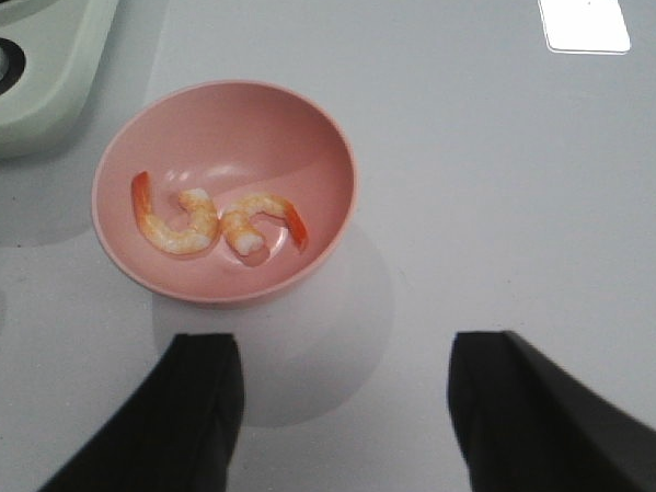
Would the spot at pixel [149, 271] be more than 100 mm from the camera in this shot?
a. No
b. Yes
b. Yes
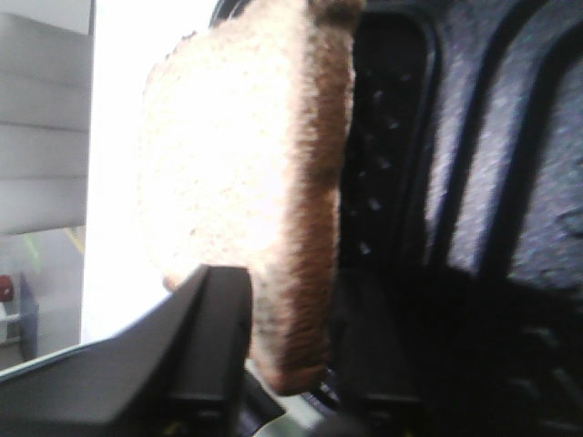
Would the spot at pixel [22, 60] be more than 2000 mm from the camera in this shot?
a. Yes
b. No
b. No
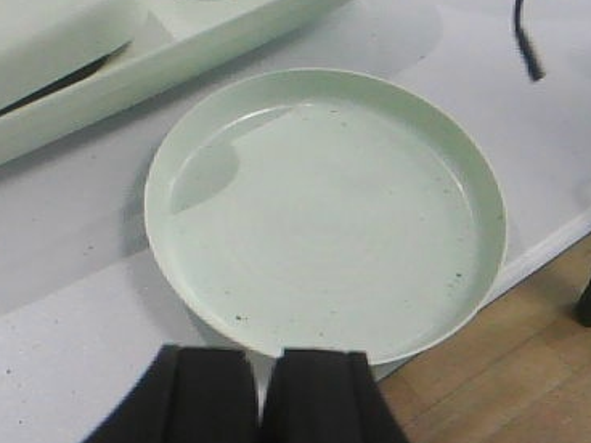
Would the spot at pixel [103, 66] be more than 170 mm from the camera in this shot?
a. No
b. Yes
b. Yes
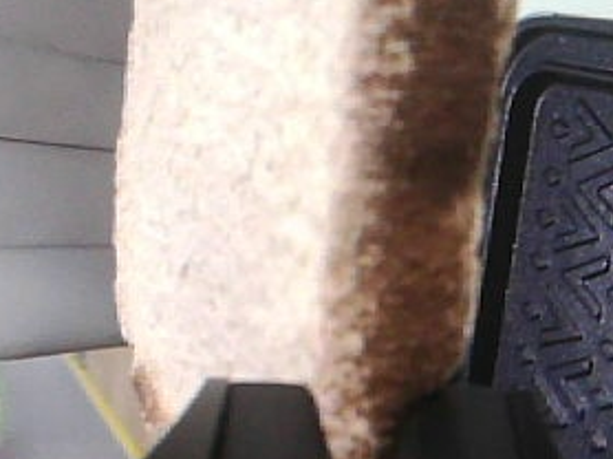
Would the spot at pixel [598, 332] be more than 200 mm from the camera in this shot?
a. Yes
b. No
a. Yes
